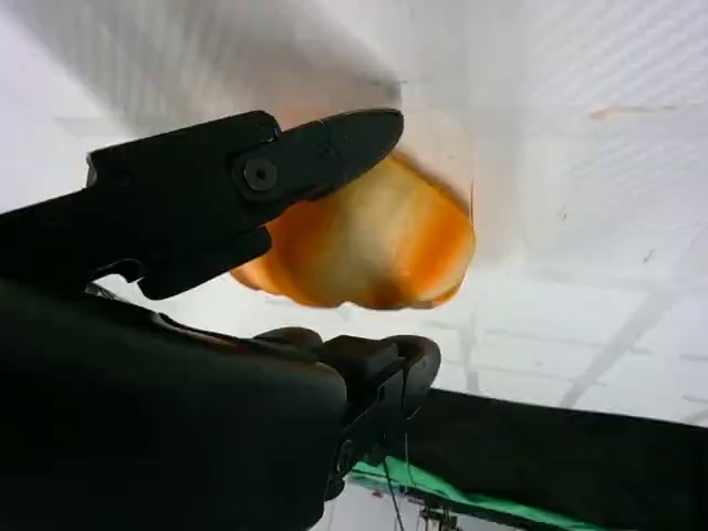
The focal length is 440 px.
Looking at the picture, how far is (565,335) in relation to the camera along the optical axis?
0.25 metres

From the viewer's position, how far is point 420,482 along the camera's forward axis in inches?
28.30

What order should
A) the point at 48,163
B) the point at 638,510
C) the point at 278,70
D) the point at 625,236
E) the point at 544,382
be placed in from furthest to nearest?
the point at 638,510 > the point at 544,382 > the point at 48,163 > the point at 625,236 > the point at 278,70

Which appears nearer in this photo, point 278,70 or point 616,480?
point 278,70

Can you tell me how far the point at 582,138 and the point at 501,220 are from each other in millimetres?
50

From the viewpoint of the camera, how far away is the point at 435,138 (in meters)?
0.14

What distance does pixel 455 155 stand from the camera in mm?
145

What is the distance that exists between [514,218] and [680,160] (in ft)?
0.18

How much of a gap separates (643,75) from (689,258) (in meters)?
0.09

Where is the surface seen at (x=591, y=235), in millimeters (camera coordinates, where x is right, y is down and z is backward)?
(90, -13, -164)

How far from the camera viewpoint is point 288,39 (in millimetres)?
120

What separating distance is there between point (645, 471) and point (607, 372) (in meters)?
0.45

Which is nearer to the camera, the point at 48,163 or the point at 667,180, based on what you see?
the point at 667,180

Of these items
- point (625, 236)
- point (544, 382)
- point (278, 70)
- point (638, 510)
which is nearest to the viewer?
point (278, 70)

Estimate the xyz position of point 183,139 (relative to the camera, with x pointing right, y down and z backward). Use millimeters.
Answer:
(-29, -22, -72)

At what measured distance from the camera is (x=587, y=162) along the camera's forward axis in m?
0.13

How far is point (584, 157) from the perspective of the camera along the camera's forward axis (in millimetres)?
132

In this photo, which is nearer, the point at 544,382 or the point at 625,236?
the point at 625,236

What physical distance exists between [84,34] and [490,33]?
0.12 m

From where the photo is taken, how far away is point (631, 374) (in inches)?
11.01

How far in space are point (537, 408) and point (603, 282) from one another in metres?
0.57

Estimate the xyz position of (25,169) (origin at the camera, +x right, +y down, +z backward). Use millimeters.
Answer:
(-174, -53, -227)

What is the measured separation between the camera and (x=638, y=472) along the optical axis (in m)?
0.60
